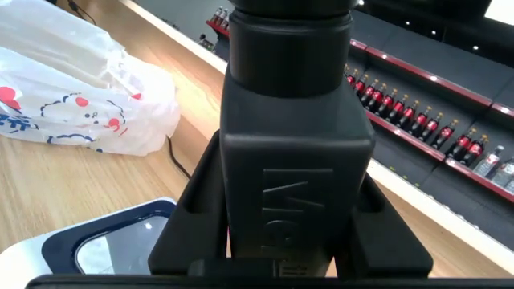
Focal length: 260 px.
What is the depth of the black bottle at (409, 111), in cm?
171.9
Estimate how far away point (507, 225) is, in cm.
143.5
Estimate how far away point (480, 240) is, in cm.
26.7
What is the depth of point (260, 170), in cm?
6.4
